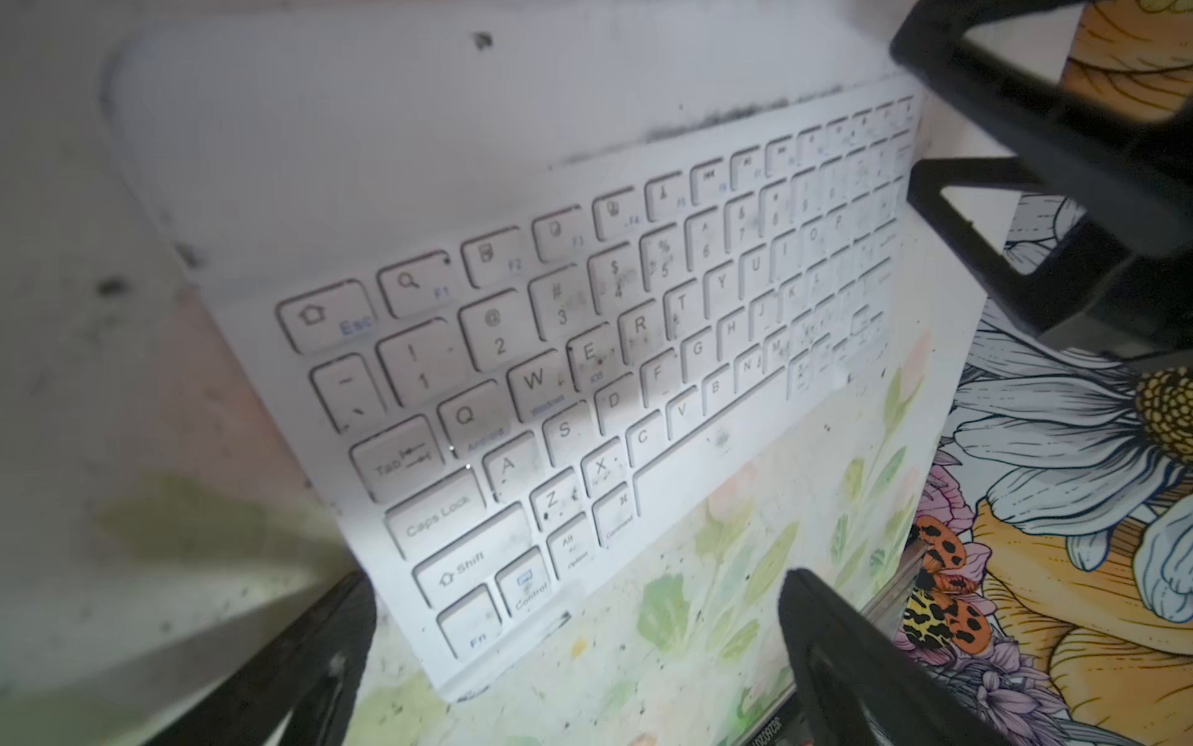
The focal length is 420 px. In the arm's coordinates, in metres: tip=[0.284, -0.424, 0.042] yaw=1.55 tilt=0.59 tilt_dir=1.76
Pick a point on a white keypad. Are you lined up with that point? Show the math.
White keypad: at (580, 363)
Where the gripper would land: (523, 513)
Gap right in the picture: about 0.019 m
Gap up in the picture: about 0.039 m
Picture right, in the arm's axes = (cos(yaw), sin(yaw)) = (cos(1.55), sin(1.55)) = (0.021, 1.000)
Picture up, in the arm's axes = (-sin(yaw), cos(yaw)) = (-1.000, 0.021)
Move = gap right * picture right + gap up * picture up = 0.019 * (0.021, 1.000) + 0.039 * (-1.000, 0.021) = (-0.039, 0.020) m
Goal = tip + move = (0.284, -0.424) + (-0.039, 0.020) = (0.245, -0.404) m
Distance to move = sqrt((-0.039)^2 + 0.020^2) = 0.044 m
Lined up (within 0.02 m)? 0.044 >= 0.02, so no
